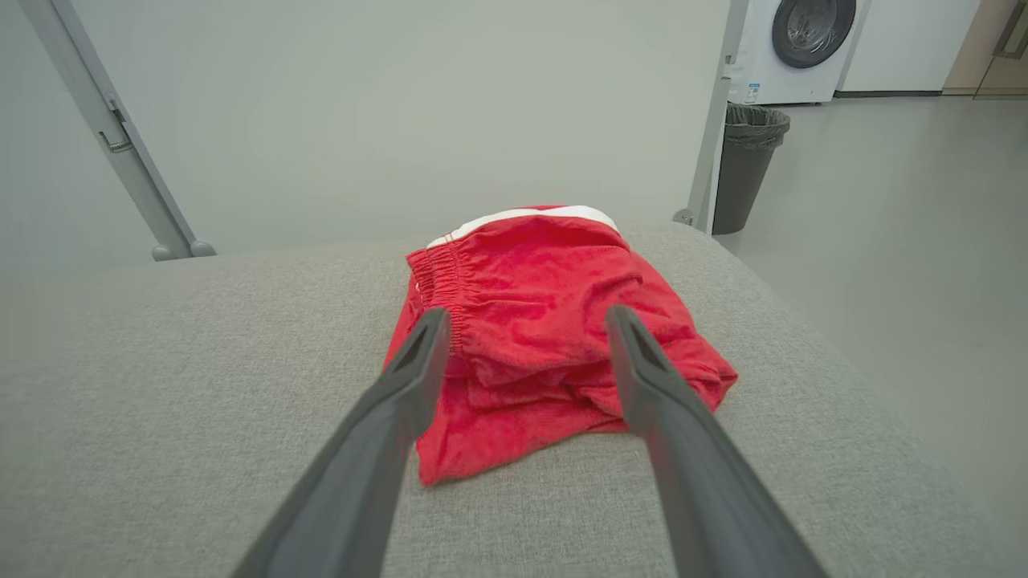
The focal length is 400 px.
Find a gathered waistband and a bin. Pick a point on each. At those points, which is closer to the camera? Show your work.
Gathered waistband: at (437, 276), depth ≈ 22.1 cm
Bin: at (746, 172), depth ≈ 96.7 cm
Comparison: 22.1 < 96.7
Answer: gathered waistband
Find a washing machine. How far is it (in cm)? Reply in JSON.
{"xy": [802, 45], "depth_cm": 194.1}
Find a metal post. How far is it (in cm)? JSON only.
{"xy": [112, 137], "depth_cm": 59.0}
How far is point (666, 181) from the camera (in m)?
0.690
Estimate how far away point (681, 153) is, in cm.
66.3
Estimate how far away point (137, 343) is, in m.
0.288
